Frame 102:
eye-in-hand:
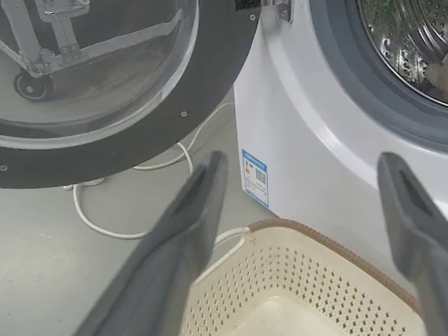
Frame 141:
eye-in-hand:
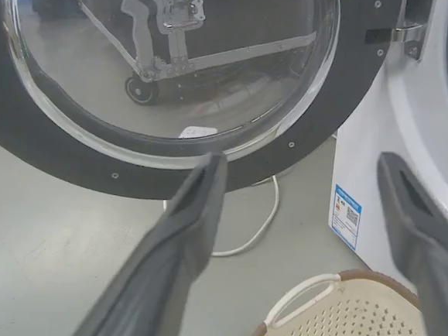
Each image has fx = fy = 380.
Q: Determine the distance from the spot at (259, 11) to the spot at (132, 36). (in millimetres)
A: approximately 114 mm
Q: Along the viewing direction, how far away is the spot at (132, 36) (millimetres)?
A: approximately 345 mm
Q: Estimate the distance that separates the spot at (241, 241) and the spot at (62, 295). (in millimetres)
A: approximately 319 mm
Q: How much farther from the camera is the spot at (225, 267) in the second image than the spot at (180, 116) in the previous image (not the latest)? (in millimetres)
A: 218 mm
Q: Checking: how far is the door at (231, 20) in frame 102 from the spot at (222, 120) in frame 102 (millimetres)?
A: approximately 609 mm
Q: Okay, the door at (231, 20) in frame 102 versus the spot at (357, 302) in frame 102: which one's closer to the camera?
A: the door at (231, 20) in frame 102
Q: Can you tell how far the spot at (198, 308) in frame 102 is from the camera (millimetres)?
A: approximately 536 mm
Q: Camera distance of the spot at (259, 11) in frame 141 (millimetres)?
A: approximately 323 mm
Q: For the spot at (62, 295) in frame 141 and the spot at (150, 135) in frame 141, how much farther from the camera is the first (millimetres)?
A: approximately 326 mm
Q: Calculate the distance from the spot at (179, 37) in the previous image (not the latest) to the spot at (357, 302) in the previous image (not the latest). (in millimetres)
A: approximately 421 mm
